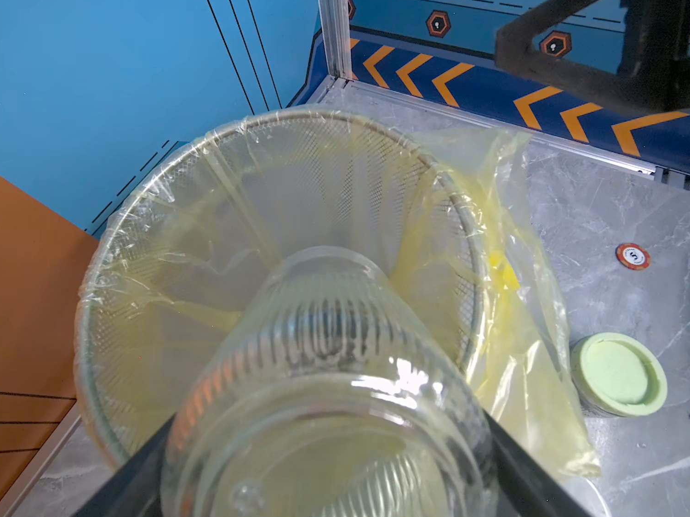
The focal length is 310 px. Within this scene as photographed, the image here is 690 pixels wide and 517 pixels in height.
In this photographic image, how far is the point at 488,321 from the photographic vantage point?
0.568 feet

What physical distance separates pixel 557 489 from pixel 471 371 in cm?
10.1

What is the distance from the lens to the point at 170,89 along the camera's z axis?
40.8 centimetres

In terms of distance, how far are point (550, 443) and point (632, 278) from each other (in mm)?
442

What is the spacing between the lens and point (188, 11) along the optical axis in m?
0.387

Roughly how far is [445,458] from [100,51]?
1.517 ft

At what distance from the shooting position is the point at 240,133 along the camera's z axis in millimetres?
254

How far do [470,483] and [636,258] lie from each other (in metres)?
0.564

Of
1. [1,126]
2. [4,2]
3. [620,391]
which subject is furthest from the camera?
[620,391]

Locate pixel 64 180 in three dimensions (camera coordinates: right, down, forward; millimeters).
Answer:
(-324, -85, 339)

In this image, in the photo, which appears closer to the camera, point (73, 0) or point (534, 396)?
point (534, 396)

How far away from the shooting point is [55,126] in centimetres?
31.3

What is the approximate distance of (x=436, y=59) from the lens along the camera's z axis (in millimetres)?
622

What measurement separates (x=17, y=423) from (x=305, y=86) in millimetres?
719

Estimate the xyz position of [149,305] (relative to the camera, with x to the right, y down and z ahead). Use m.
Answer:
(-0.151, 0.034, 0.231)

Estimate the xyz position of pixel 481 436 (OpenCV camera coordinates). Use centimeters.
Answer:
(3.1, 3.8, 7.3)

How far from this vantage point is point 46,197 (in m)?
0.330

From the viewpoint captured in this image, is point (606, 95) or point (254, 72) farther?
point (254, 72)

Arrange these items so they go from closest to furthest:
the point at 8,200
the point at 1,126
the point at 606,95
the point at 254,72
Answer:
the point at 606,95, the point at 1,126, the point at 8,200, the point at 254,72

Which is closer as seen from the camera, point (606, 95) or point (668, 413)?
point (606, 95)

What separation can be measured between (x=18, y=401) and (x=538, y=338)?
592 millimetres

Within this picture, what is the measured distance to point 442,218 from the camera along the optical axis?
0.213 meters

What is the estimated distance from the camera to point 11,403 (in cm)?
38.4
